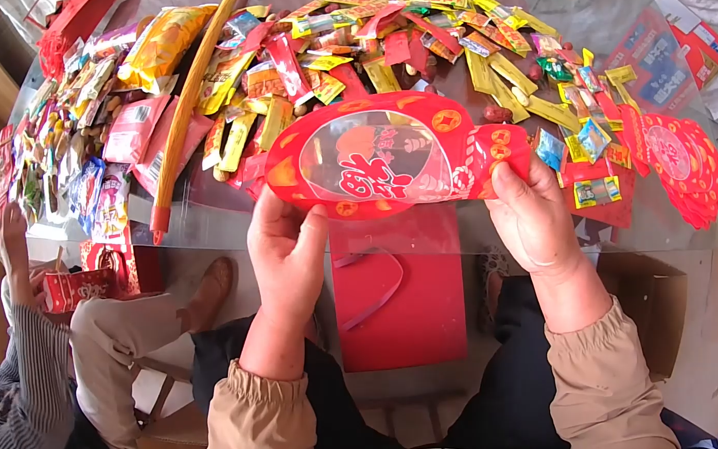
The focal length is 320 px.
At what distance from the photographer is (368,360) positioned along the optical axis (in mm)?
557

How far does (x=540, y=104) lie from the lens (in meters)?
0.376

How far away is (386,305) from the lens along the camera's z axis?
56.1 centimetres

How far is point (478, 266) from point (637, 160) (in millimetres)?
523

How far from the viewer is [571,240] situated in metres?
0.214

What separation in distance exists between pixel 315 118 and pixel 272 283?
14.8 centimetres

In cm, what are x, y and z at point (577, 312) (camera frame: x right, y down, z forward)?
(19.1, 7.9, 22.6)

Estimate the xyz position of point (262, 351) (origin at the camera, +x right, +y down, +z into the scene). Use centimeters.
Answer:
(-9.5, 11.8, 27.5)

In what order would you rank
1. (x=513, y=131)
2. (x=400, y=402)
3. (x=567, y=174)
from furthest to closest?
(x=400, y=402), (x=567, y=174), (x=513, y=131)

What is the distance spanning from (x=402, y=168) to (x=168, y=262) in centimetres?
87.1

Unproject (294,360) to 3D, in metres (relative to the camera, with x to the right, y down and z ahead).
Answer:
(-0.066, 0.130, 0.285)

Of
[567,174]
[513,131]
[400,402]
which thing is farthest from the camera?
[400,402]

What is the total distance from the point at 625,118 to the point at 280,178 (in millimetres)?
541

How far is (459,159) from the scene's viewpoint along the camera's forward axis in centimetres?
20.9

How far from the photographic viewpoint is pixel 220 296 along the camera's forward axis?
2.657 feet

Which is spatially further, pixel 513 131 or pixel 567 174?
pixel 567 174

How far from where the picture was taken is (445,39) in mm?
394

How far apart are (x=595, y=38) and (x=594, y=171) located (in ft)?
3.006

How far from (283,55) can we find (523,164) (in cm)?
33.5

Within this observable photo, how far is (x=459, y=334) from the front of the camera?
546 millimetres

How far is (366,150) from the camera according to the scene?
0.245m
